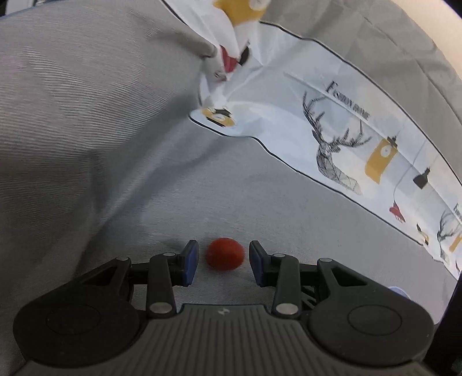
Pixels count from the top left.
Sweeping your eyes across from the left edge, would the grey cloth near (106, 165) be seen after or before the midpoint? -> before
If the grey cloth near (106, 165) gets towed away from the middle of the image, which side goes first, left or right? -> left
